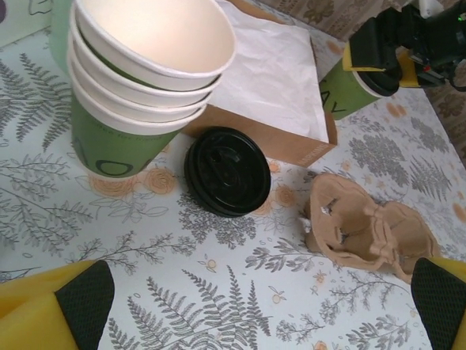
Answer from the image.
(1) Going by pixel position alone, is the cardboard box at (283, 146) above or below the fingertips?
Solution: Above
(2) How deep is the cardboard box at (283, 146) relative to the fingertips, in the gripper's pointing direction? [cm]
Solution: 26.3 centimetres
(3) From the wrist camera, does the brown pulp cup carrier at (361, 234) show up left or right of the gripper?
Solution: Right
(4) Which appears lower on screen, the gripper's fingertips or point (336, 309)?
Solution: Point (336, 309)
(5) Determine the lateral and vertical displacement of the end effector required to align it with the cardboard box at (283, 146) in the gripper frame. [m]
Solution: Right by 0.030 metres / down by 0.071 metres
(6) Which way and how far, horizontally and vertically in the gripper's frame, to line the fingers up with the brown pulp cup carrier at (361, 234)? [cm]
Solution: Right by 12.2 centimetres / down by 16.7 centimetres
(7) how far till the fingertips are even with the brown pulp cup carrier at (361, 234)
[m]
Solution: 0.221 metres
